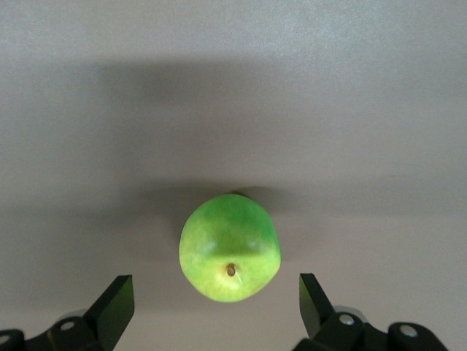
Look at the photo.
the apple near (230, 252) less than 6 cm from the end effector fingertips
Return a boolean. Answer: true
